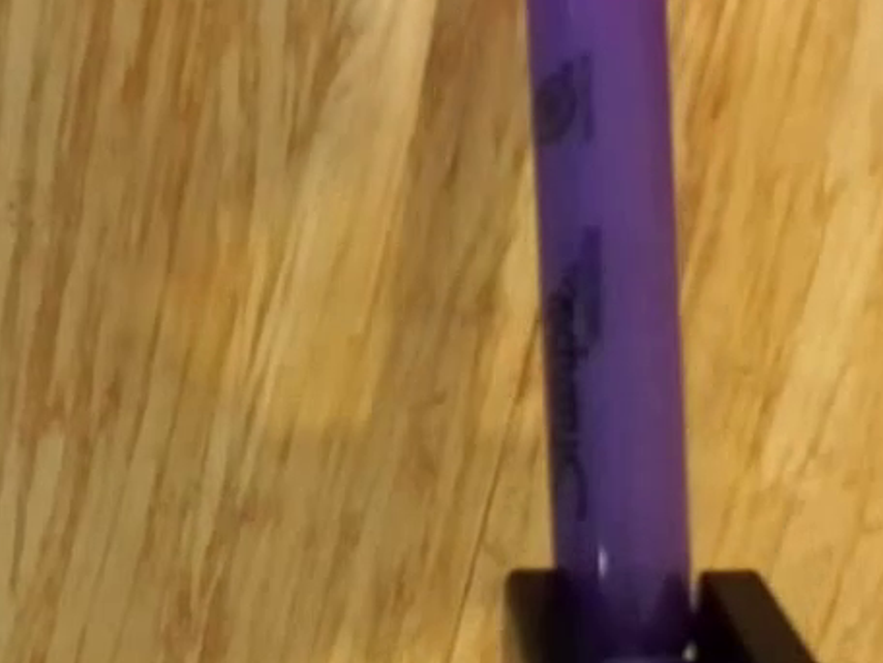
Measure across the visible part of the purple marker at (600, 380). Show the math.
Actual size ≈ 1.6 cm
Edges: (547, 383), (681, 377)
Size in pixels = √((681 - 547)² + (383 - 377)²) = 134 px
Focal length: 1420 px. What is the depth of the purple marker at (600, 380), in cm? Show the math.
Distance = focal length · actual size / size in pixels = 1420 · 1.6 / 134 = 17.0 cm
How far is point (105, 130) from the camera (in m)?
0.207
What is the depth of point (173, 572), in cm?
23.5
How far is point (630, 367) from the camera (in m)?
0.165
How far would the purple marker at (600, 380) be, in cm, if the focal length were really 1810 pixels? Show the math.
Distance = focal length · actual size / size in pixels = 1810 · 1.6 / 134 = 21.6 cm
